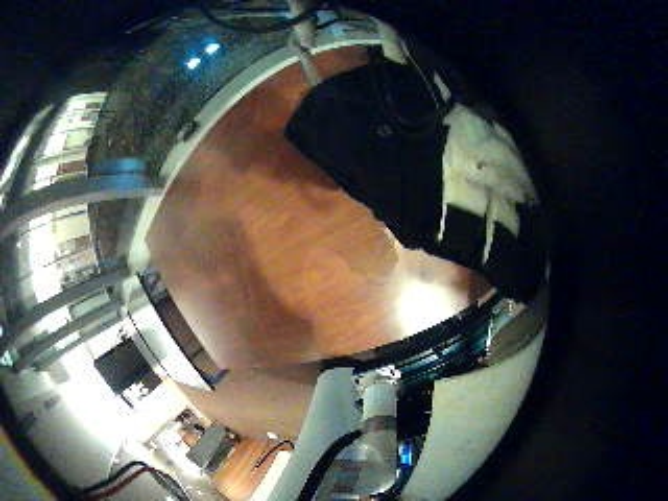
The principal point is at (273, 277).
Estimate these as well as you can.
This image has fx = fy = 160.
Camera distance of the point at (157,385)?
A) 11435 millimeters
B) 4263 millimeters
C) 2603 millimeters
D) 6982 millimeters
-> B)
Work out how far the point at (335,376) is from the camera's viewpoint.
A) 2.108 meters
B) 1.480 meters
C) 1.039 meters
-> C)
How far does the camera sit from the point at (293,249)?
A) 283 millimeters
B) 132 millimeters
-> A)
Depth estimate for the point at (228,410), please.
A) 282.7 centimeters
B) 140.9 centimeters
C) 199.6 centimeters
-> A)
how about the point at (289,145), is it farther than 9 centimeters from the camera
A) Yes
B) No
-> A)
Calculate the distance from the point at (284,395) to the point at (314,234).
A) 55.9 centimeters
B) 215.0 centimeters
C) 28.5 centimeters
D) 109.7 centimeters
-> B)
